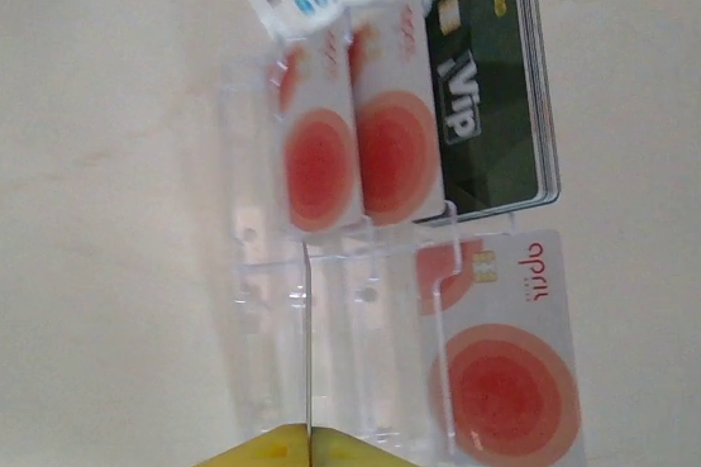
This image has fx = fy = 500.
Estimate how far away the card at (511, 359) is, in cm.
19.3
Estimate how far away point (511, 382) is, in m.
0.18
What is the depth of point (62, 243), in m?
0.25
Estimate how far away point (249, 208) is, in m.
0.26
